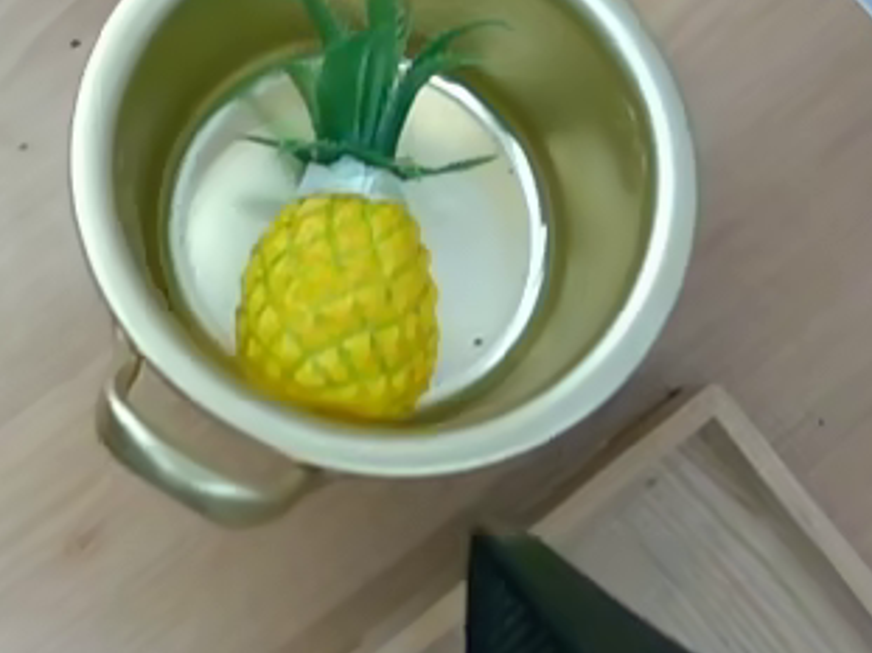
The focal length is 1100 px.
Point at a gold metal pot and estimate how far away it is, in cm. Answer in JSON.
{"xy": [576, 96], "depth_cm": 32.3}
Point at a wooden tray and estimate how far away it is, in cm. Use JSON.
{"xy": [693, 525], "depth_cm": 33.0}
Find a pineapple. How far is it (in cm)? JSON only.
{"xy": [340, 287], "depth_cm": 28.4}
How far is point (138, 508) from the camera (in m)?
0.328
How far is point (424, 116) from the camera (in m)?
0.360
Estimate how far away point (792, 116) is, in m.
0.376
